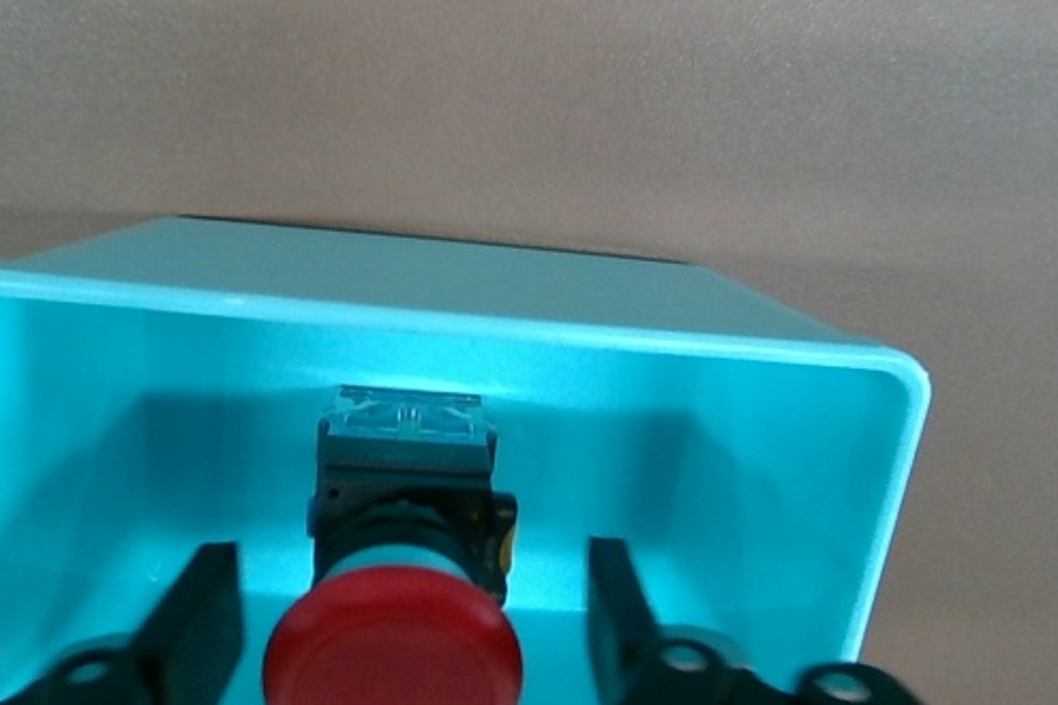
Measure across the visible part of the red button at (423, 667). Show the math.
True size ≈ 3.6 cm
Edges: (266, 667), (521, 667)
Apparent size = 521 − 266 = 255 px
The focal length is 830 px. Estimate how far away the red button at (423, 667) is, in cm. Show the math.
Distance from the camera = focal length × true size / apparent size = 830 × 3.6 / 255 = 11.7 cm
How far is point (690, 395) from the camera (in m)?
0.195
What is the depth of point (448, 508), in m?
0.145
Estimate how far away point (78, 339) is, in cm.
15.6
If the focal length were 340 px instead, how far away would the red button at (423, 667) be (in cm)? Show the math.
Distance from the camera = focal length × true size / apparent size = 340 × 3.6 / 255 = 4.8 cm
